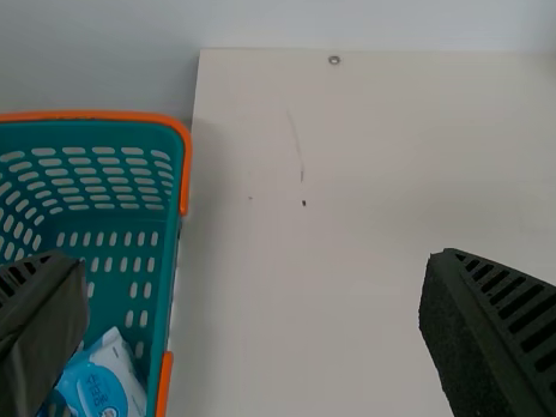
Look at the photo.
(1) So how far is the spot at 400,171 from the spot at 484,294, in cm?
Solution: Straight-line distance, the spot at 400,171 to the spot at 484,294: 43.8 cm.
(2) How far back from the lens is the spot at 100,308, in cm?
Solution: Relative to the camera, the spot at 100,308 sits at a depth of 59.1 cm.
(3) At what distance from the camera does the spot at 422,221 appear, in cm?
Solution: The spot at 422,221 lies at roughly 48.7 cm from the camera.
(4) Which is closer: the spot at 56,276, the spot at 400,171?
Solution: In the comparison between the spot at 56,276 and the spot at 400,171, the closer to the camera is the spot at 56,276.
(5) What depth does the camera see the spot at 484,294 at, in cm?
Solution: From the viewpoint of this photo, the spot at 484,294 is 9.2 cm away.
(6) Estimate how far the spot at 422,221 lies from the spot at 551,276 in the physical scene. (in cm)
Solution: From the spot at 551,276 to the spot at 422,221 it is 13.7 cm.
